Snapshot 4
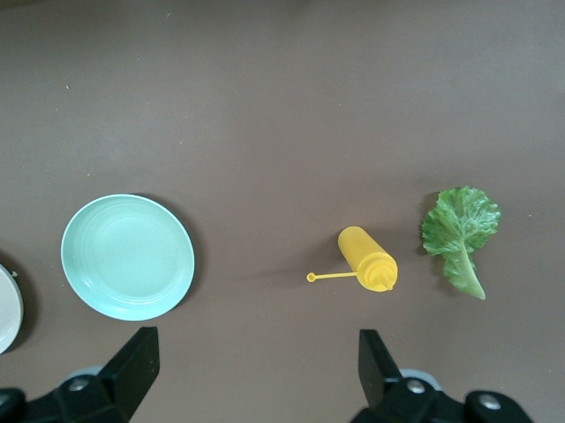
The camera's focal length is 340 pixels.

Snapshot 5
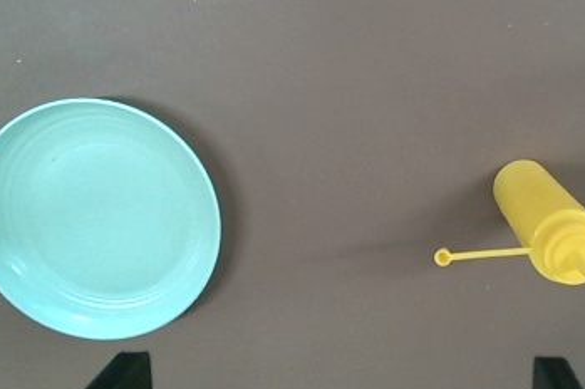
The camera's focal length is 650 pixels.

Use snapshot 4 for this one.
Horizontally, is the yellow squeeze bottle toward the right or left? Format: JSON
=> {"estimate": "right"}
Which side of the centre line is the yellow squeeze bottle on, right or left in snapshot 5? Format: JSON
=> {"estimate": "right"}
